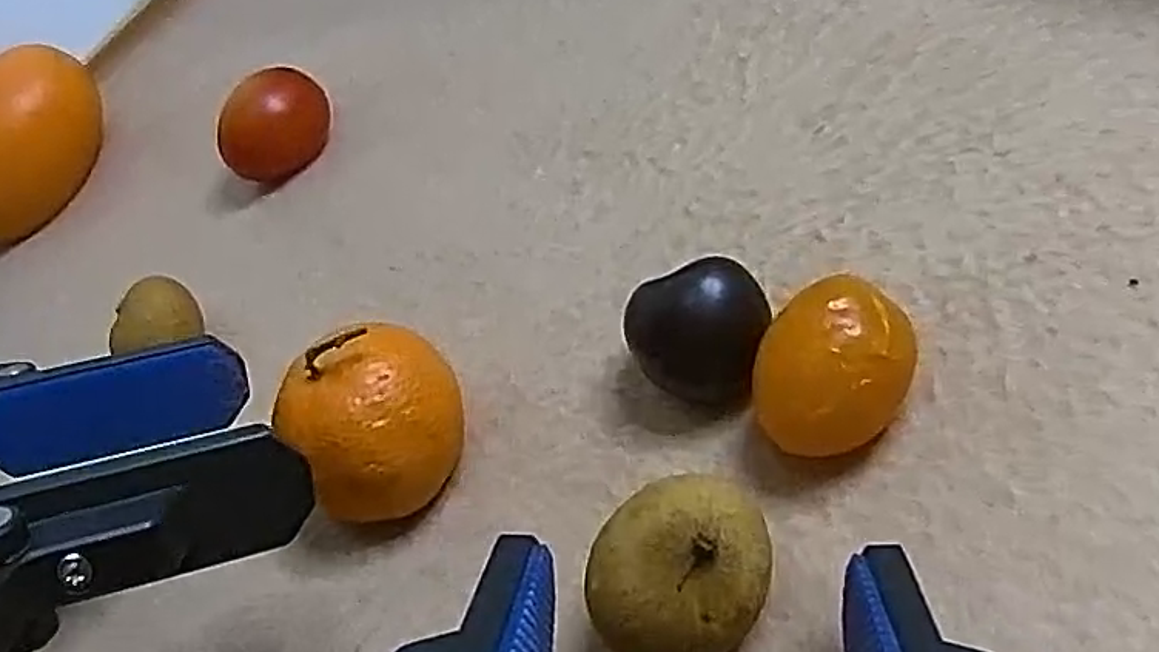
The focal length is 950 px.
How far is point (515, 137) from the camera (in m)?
0.221
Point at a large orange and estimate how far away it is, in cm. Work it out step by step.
Location: (369, 407)
Edges: (325, 338), (426, 504)
Size in the image = sqrt((426 - 325)^2 + (504 - 338)^2) = 194 px
Physical size: about 3.5 cm
Distance from the camera = focal length * physical size / size in the image = 950 * 3.5 / 194 = 17.1 cm
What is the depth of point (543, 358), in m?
0.181
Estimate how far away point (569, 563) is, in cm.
15.5
